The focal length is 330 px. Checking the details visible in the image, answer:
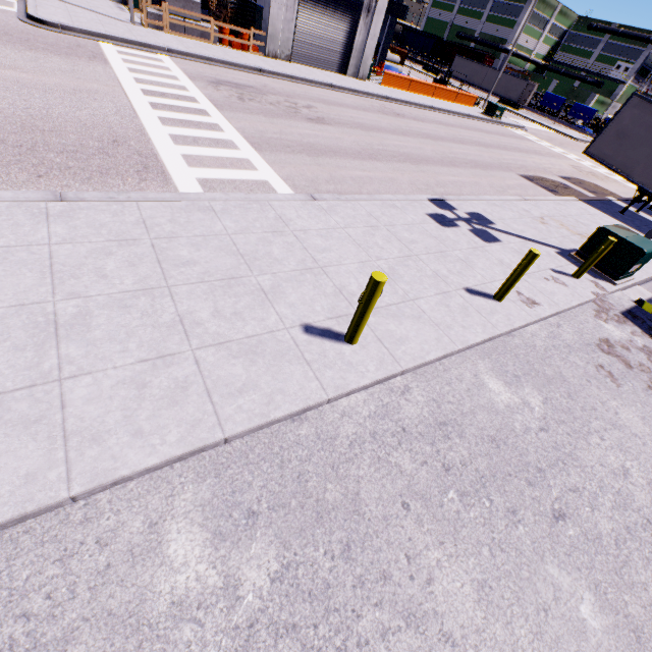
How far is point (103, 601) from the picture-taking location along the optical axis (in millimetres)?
2439

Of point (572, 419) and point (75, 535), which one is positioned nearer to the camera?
point (75, 535)

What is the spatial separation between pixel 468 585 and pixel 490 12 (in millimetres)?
91828

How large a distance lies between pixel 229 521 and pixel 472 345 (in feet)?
15.0

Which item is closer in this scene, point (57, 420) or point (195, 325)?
point (57, 420)

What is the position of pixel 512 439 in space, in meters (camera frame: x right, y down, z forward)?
(2.59, 1.57, 4.52)

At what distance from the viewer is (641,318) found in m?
8.40

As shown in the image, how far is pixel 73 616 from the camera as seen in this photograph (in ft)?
7.70

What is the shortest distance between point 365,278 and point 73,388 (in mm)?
4620

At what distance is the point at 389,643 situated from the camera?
2.69 meters

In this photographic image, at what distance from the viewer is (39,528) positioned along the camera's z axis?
2.63 metres

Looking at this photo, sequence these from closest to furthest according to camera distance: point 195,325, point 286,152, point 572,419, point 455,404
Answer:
1. point 195,325
2. point 455,404
3. point 572,419
4. point 286,152

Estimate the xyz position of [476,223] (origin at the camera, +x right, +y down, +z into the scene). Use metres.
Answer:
(4.52, -3.08, 9.80)

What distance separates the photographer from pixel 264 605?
265cm

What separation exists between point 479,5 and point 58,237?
92414 mm

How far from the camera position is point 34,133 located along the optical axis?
7.36 meters

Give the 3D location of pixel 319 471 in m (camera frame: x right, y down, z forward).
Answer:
(-0.07, 1.57, 3.53)

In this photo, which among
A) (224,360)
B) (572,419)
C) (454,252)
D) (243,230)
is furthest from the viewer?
(454,252)

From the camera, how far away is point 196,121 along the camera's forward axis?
10.6 meters

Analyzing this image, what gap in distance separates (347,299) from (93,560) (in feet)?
14.4

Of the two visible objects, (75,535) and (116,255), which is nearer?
(75,535)

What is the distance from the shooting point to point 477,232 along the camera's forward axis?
366 inches

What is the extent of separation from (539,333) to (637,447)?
2.40 m
